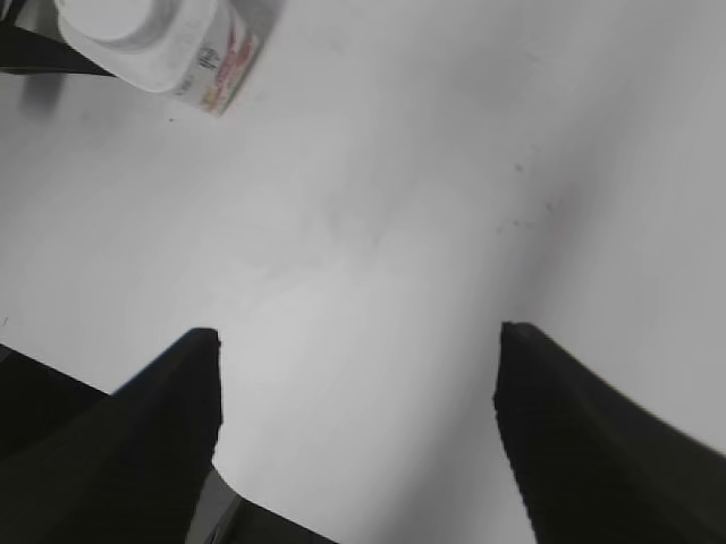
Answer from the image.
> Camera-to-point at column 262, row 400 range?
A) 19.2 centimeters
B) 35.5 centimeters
B
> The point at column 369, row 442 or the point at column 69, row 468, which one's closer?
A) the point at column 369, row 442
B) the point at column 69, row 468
B
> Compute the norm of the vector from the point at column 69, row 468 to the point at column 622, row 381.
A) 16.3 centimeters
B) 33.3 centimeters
B
